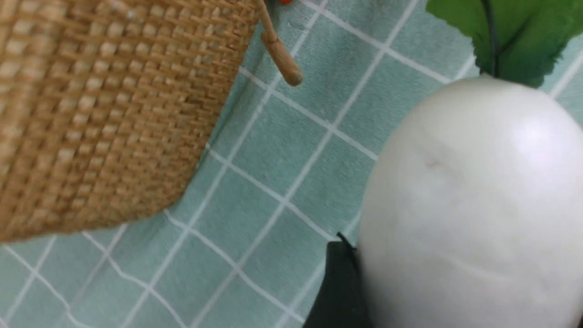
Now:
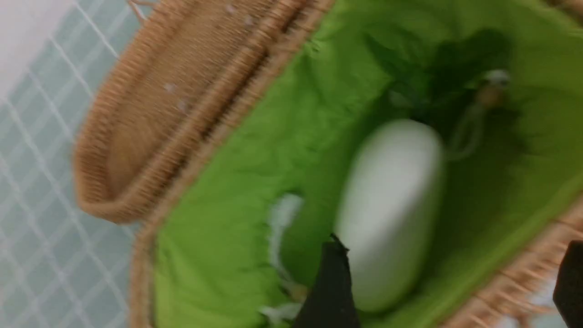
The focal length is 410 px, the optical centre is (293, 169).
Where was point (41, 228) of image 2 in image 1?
out of view
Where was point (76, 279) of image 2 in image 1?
out of view
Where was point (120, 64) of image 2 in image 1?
out of view
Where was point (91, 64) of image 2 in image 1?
out of view
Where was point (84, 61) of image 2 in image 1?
out of view
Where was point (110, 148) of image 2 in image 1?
out of view
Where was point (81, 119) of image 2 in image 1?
out of view
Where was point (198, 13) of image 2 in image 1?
out of view
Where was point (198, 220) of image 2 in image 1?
out of view
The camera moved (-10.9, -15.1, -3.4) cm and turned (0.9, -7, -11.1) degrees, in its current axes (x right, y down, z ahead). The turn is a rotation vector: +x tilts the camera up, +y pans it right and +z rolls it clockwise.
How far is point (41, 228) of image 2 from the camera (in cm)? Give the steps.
In image 1: out of view, so can't triangulate
Estimated depth: about 42.8 cm
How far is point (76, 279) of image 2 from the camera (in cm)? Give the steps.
In image 1: out of view, so can't triangulate
Estimated depth: about 40.0 cm
